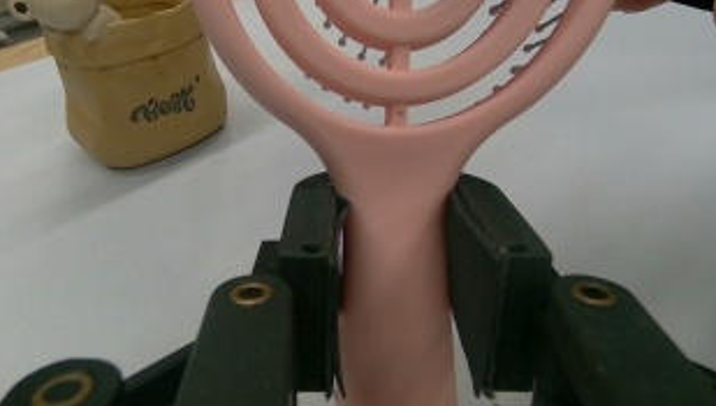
Give a pixel on the rough tan fabric-look pouch, and its distance along the optical axis in inches. If something is missing from the image, reply "absent". [140, 70], 9 inches
